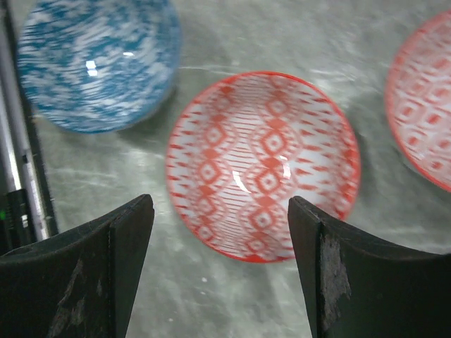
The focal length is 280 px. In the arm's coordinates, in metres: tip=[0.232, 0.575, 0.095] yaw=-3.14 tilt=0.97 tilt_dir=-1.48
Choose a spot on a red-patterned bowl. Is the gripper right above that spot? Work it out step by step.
Red-patterned bowl: pixel (261, 140)
Where the gripper would land: (238, 195)
Error right in the image ~ 0.018 m
Error up in the image ~ 0.043 m
Image right, in the arm's axes = (cos(yaw), sin(yaw)) = (cos(-3.14), sin(-3.14)) = (-1.000, -0.002)
Image up, in the arm's axes = (-sin(yaw), cos(yaw)) = (0.002, -1.000)
Move = error right * image right + error up * image up = 0.018 * (-1.000, -0.002) + 0.043 * (0.002, -1.000) = (-0.018, -0.043) m
New position = tip + move = (0.232, 0.575) + (-0.018, -0.043) = (0.214, 0.532) m
Distance to move = sqrt((-0.018)**2 + (-0.043)**2) = 0.047 m
Lined up (within 0.02 m)? 0.047 >= 0.02, so no
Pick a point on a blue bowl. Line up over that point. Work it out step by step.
Blue bowl: pixel (99, 60)
Where the gripper would land: (238, 195)
Error right in the image ~ -0.119 m
Error up in the image ~ 0.114 m
Image right, in the arm's axes = (cos(yaw), sin(yaw)) = (cos(-3.14), sin(-3.14)) = (-1.000, -0.002)
Image up, in the arm's axes = (-sin(yaw), cos(yaw)) = (0.002, -1.000)
Move = error right * image right + error up * image up = -0.119 * (-1.000, -0.002) + 0.114 * (0.002, -1.000) = (0.119, -0.114) m
New position = tip + move = (0.232, 0.575) + (0.119, -0.114) = (0.351, 0.461) m
Distance to move = sqrt(0.119**2 + (-0.114)**2) = 0.165 m
Lined up before moving (within 0.02 m)? 0.165 >= 0.02, so no
